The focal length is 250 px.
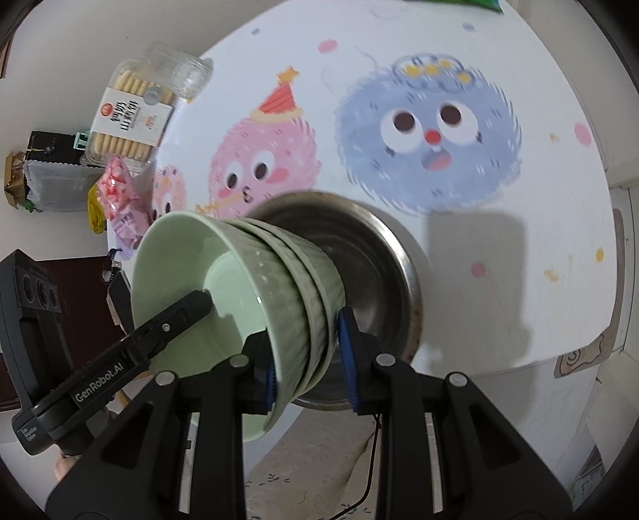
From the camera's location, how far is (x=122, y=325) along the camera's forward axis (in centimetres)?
43.1

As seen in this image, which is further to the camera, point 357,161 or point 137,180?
point 137,180

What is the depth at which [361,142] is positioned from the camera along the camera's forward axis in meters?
0.21

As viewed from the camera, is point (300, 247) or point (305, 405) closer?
point (300, 247)

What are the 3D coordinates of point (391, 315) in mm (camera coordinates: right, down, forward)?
(62, 48, 176)

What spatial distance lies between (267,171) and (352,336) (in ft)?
0.70

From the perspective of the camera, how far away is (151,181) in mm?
386

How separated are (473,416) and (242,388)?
7.5 centimetres

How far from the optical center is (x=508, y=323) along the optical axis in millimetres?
154

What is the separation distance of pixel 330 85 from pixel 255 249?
0.22m

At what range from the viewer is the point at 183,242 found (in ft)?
0.42

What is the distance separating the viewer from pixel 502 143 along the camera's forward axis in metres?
0.15

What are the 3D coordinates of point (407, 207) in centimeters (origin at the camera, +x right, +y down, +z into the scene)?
(8.3, -3.7, 19.5)

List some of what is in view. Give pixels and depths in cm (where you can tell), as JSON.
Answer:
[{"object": "steel bowl", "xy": [371, 256]}, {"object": "green bowls", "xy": [279, 280], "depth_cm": 9.6}]

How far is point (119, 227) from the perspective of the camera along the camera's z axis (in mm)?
348

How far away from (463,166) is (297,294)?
0.17m

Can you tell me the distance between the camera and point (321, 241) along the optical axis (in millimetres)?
199

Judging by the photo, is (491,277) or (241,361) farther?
(491,277)
